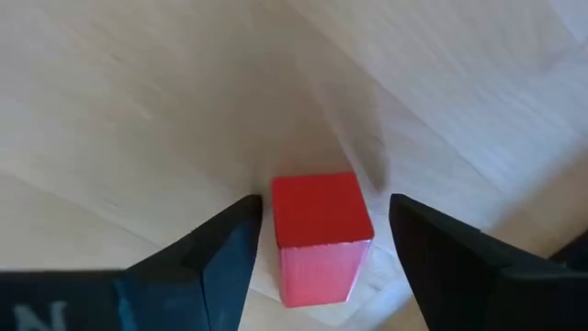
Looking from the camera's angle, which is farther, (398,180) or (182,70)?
(398,180)

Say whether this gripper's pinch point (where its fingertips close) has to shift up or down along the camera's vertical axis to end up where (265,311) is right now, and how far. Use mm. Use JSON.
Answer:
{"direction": "down", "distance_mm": 44}

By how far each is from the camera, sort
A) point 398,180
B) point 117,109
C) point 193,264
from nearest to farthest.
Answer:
point 193,264
point 117,109
point 398,180

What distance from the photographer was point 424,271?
0.078 meters

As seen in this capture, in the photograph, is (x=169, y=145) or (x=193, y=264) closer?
(x=193, y=264)

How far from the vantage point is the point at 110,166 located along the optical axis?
0.090m

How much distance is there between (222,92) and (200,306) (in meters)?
0.055

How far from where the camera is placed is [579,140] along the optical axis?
106mm

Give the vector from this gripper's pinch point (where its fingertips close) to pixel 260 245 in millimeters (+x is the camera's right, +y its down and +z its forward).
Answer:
(-23, 13, 5)

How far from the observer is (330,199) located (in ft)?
0.313

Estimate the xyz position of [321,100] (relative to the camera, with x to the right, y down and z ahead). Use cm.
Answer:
(0.9, -1.9, 8.9)

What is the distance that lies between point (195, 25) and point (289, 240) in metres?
0.063

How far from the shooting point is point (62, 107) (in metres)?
0.081

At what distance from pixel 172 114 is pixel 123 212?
0.039 m

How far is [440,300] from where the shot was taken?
71 mm

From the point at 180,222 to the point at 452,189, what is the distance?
9.8cm

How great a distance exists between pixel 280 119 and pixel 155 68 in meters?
0.037

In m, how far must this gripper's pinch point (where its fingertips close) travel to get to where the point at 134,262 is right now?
0.072

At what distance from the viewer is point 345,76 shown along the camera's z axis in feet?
0.285

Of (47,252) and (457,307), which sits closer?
(457,307)

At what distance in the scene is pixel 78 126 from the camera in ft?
0.275

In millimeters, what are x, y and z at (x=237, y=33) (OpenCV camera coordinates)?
(-14, -35, 78)

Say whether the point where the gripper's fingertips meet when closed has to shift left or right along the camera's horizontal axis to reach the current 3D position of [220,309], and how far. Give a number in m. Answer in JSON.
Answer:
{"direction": "left", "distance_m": 0.027}

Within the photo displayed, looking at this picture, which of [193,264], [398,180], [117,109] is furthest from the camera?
[398,180]

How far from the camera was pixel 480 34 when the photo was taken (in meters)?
0.088

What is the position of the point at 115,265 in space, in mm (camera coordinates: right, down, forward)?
(-67, 38, 111)

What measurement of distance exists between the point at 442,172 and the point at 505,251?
0.144 ft
